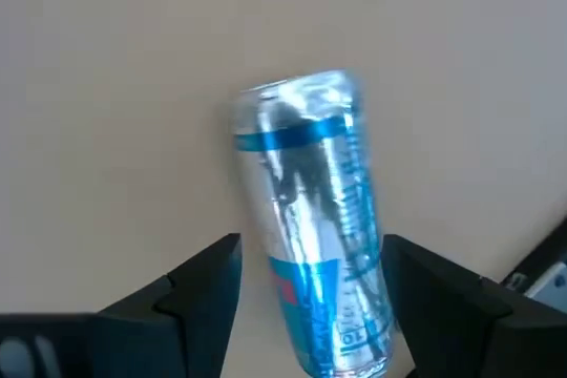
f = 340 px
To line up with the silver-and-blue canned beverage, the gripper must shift right.
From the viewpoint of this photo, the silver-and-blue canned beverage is six inches away.
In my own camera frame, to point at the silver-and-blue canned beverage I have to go down.
